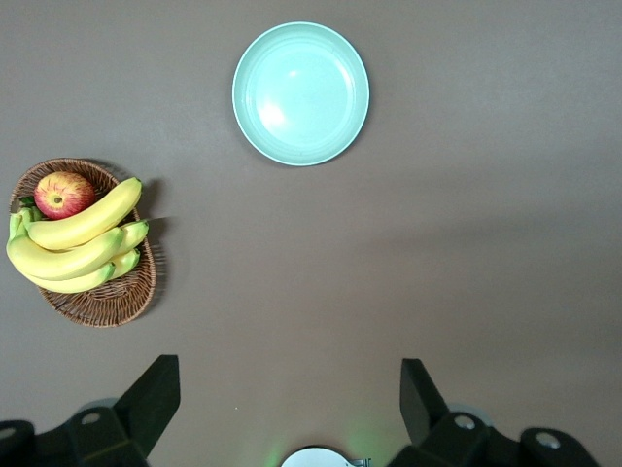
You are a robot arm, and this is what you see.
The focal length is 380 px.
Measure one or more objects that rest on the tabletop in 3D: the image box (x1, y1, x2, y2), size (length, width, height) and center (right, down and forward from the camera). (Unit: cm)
- turquoise plate: [232, 22, 369, 165], [19.5, 19.5, 1.9], [-1.5, -20.3, 56.1] cm

